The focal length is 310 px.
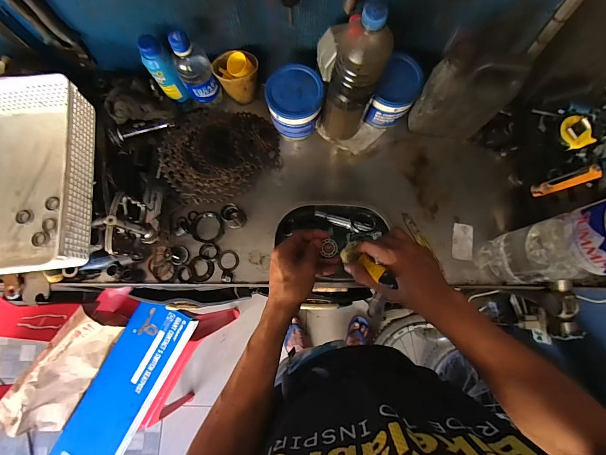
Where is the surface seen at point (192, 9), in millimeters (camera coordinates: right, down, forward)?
(-175, -345, 488)

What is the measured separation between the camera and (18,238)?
54.5 centimetres

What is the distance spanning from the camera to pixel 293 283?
16.87 inches

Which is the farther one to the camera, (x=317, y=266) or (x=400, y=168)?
(x=400, y=168)

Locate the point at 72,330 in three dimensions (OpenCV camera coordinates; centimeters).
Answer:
(-59.1, 26.4, 79.0)

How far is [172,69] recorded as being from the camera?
54.3 cm

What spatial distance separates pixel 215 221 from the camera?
581 mm

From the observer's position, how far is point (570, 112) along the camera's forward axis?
21.66 inches

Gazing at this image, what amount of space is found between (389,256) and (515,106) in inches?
17.20

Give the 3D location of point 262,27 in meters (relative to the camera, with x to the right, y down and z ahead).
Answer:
(-0.070, -0.342, 0.530)

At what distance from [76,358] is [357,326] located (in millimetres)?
976

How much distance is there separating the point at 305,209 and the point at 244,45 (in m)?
0.314

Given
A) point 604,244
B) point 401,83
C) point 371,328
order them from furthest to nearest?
point 371,328 > point 401,83 > point 604,244

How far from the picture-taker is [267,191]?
60.8cm

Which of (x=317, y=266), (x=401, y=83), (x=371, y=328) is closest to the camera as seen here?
(x=317, y=266)

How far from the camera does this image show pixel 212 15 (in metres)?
0.499

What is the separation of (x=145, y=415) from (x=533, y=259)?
3.434 ft

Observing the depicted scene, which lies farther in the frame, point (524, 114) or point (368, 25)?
point (524, 114)

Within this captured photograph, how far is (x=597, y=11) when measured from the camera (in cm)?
44.3

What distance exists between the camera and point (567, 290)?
50.6cm

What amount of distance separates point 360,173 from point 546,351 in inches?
37.13

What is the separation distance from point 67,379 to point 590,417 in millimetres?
1084

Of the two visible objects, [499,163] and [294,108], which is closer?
[294,108]
